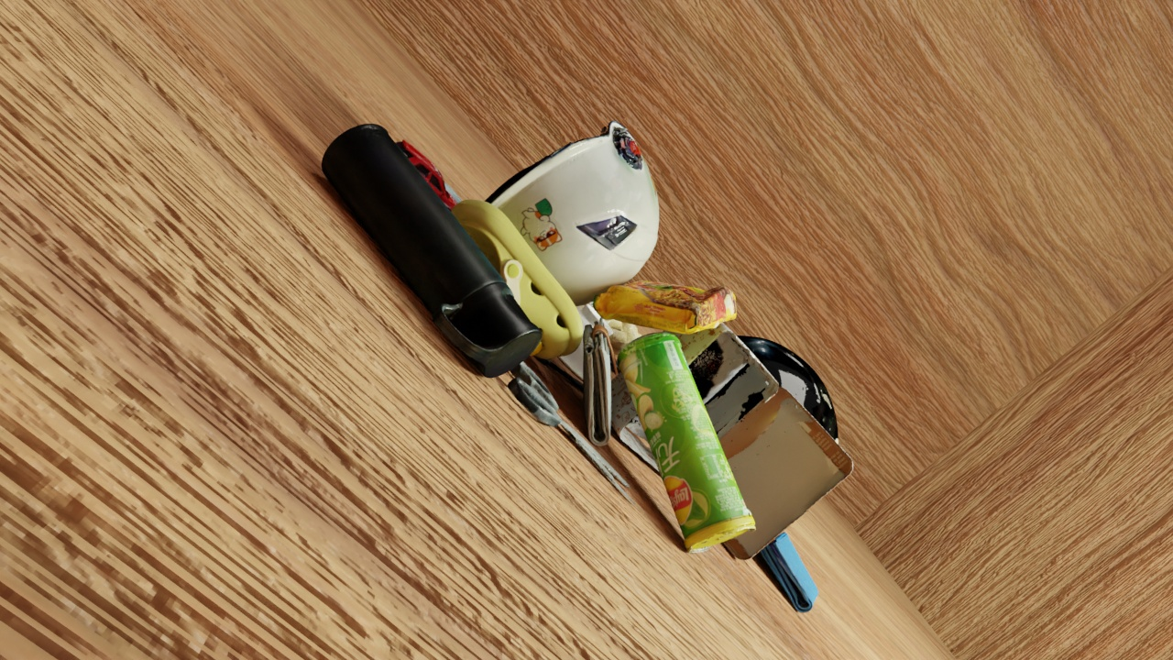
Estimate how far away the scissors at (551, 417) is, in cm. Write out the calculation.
Edge pixels: (513, 373), (635, 502)
Real span parallel to the image plane ≈ 16.1 cm
Span in the image = sqrt((635 - 513)^2 + (502 - 373)^2) = 178 px
Focal length ≈ 840 px
Depth = focal length * real span / span in the image = 840 * 16.1 / 178 = 76.0 cm
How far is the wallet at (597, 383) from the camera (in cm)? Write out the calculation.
Edge pixels: (598, 322), (597, 446)
Real span parallel to the image plane ≈ 12.8 cm
Span in the image = sqrt((598 - 597)^2 + (446 - 322)^2) = 124 px
Depth = focal length * real span / span in the image = 840 * 12.8 / 124 = 86.7 cm
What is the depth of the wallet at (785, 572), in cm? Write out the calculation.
Edge pixels: (771, 542), (809, 611)
Real span parallel to the image plane ≈ 10.5 cm
Span in the image = sqrt((809 - 771)^2 + (611 - 542)^2) = 79 px
Depth = focal length * real span / span in the image = 840 * 10.5 / 79 = 111.6 cm
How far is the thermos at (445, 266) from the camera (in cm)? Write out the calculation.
Edge pixels: (341, 133), (517, 366)
Real span parallel to the image plane ≈ 24.3 cm
Span in the image = sqrt((517 - 341)^2 + (366 - 133)^2) = 292 px
Depth = focal length * real span / span in the image = 840 * 24.3 / 292 = 69.9 cm
